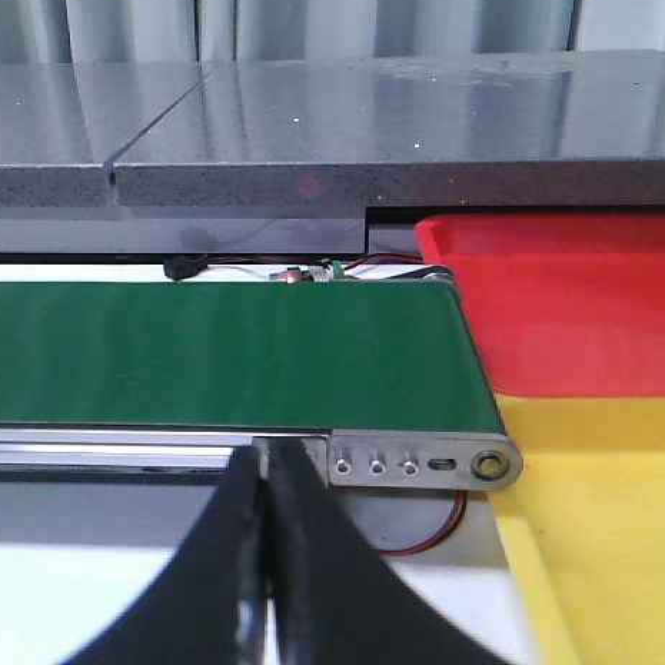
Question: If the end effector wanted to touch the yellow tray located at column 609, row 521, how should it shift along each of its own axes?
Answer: 165 mm to the right, then 147 mm down, then 188 mm forward.

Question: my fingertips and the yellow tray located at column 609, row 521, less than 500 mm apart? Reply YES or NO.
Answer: YES.

